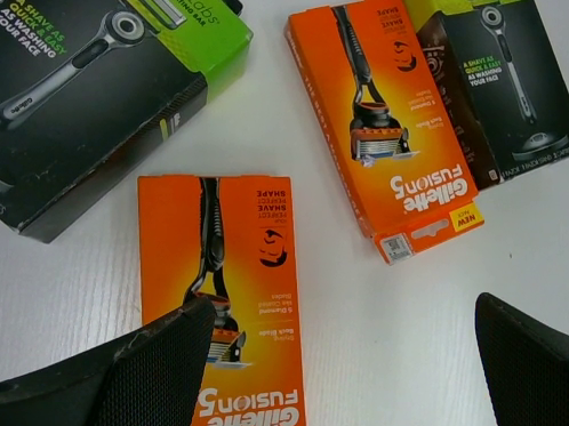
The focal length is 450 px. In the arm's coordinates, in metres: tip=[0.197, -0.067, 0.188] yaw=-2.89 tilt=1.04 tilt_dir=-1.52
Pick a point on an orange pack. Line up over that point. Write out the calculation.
Orange pack: pixel (217, 240)
Going straight down, the gripper lands at: (264, 305)
Offset right in the picture ≈ -0.031 m
Offset up in the picture ≈ 0.042 m
Picture right, in the arm's axes = (cos(yaw), sin(yaw)) = (cos(-2.89), sin(-2.89)) = (-0.969, -0.249)
Picture up, in the arm's axes = (-sin(yaw), cos(yaw)) = (0.249, -0.969)
Move = offset right × picture right + offset up × picture up = -0.031 × (-0.969, -0.249) + 0.042 × (0.249, -0.969) = (0.040, -0.033) m
Target = tip + move = (0.197, -0.067) + (0.040, -0.033) = (0.237, -0.100) m
Distance to move = √(0.040² + (-0.033)²) = 0.052 m
Lined up before the move (within 0.02 m)? 0.052 ≥ 0.02, so no
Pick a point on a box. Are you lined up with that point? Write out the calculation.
Box: pixel (98, 64)
Going straight down, the gripper lands at: (264, 305)
Offset right in the picture ≈ -0.103 m
Offset up in the picture ≈ 0.136 m
Picture right, in the arm's axes = (cos(yaw), sin(yaw)) = (cos(-2.89), sin(-2.89)) = (-0.969, -0.249)
Picture up, in the arm's axes = (-sin(yaw), cos(yaw)) = (0.249, -0.969)
Move = offset right × picture right + offset up × picture up = -0.103 × (-0.969, -0.249) + 0.136 × (0.249, -0.969) = (0.134, -0.106) m
Target = tip + move = (0.197, -0.067) + (0.134, -0.106) = (0.331, -0.173) m
Distance to move = √(0.134² + (-0.106)²) = 0.171 m
Lined up (within 0.02 m)? 0.171 ≥ 0.02, so no
